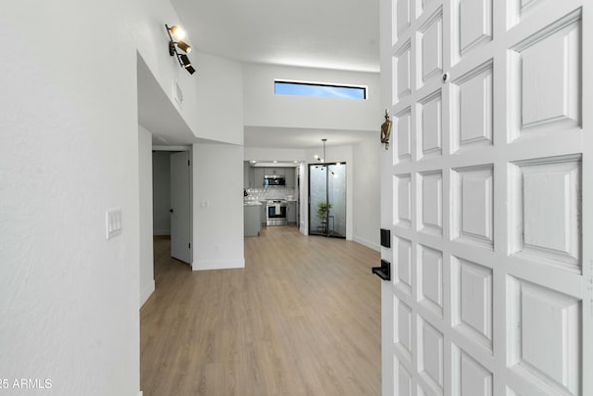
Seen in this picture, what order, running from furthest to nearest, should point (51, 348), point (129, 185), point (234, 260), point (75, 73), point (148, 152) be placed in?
point (234, 260)
point (148, 152)
point (129, 185)
point (75, 73)
point (51, 348)

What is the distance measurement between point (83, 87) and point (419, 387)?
162cm

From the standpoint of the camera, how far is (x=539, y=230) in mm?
632

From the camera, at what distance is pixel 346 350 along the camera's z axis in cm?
256

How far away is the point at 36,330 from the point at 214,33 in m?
3.90

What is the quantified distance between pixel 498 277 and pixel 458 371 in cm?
35

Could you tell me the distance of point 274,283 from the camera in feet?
14.4

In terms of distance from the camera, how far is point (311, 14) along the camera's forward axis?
3335 mm

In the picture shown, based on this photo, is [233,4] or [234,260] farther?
[234,260]

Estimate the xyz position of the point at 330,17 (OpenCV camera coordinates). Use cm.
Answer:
(39, -208, 340)

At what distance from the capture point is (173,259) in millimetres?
5764

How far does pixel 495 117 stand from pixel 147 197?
377cm

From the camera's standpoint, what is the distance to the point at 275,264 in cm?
553

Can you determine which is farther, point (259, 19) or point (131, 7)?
point (259, 19)

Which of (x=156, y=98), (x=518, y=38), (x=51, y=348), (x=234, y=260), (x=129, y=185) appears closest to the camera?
(x=518, y=38)

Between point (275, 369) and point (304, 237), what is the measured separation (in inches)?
244

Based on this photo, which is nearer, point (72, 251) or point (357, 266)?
point (72, 251)

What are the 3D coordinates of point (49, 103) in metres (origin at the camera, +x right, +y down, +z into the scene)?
(-0.72, -0.27, 0.86)

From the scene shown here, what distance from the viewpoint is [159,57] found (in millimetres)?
2308

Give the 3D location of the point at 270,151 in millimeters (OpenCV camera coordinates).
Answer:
(-768, -1349, 8610)

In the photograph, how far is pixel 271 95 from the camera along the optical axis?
5.19 m

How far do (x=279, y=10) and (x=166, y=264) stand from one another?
178 inches

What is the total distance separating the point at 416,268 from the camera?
1090 mm
